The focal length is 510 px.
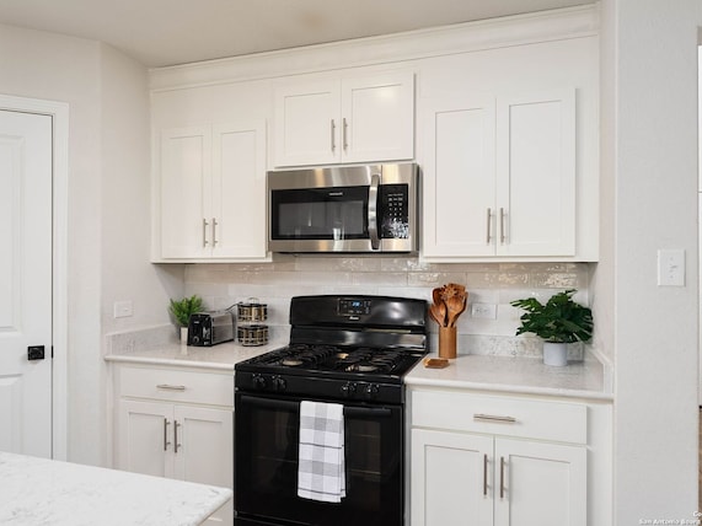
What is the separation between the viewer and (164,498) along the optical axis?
38.6 inches

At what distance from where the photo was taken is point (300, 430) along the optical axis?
85.7 inches

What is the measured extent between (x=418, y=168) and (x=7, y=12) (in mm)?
2001

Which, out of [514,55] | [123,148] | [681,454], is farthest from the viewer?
[123,148]

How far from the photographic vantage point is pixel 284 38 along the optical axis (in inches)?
101

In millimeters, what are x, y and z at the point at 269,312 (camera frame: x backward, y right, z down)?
(-3055, -488, 300)

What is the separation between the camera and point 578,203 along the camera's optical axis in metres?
2.22

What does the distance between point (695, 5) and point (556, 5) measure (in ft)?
1.94

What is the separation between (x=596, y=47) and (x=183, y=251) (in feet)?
7.53

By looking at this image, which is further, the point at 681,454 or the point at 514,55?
the point at 514,55

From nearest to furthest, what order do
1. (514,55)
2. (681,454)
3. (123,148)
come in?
(681,454)
(514,55)
(123,148)

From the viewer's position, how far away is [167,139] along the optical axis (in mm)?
2902

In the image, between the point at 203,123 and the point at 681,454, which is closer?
the point at 681,454

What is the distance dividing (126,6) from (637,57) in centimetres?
210

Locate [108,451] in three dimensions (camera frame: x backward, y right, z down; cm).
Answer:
(-260, -124, 97)

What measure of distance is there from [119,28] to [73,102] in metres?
0.44

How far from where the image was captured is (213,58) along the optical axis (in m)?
2.80

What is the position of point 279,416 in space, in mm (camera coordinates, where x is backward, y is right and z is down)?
(-2262, -317, 682)

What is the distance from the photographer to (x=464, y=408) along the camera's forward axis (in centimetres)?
206

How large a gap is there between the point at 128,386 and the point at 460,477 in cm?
170

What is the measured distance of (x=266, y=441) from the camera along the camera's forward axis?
2.28m

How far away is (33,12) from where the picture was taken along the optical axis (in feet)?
7.53

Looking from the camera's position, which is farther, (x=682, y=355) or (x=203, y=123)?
(x=203, y=123)
